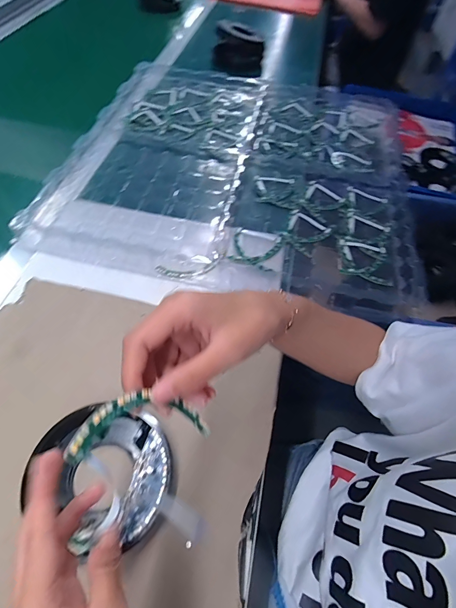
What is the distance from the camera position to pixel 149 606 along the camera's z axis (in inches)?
10.12

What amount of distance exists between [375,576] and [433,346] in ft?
0.62

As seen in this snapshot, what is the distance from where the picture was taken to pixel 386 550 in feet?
0.79

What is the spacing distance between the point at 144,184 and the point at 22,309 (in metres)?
0.28

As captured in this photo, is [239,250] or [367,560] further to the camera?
[239,250]

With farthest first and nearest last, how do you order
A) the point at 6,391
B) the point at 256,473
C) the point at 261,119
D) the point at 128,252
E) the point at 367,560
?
the point at 261,119 → the point at 128,252 → the point at 6,391 → the point at 256,473 → the point at 367,560

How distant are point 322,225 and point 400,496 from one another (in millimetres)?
383

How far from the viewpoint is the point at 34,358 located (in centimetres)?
38.1

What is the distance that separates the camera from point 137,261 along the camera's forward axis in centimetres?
45.4

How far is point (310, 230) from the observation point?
0.52 meters

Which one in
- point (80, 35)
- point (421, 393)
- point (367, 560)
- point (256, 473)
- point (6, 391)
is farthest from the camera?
point (80, 35)

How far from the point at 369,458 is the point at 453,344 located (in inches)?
5.84

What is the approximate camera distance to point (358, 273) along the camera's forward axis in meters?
0.47

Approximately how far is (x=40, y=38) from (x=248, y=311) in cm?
110.0

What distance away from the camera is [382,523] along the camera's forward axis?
9.86 inches

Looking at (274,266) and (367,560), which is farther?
(274,266)

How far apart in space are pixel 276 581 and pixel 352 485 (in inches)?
6.49

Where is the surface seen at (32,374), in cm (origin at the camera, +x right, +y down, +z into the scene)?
(-22.3, 8.1, 37.3)

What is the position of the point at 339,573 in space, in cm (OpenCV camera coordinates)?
(9.4, 22.8, 27.6)

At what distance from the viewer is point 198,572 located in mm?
278

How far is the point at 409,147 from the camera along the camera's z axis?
40.69 inches

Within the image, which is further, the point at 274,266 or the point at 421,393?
the point at 274,266

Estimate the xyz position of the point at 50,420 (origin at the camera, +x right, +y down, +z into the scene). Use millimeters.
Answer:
(-195, 128, 357)
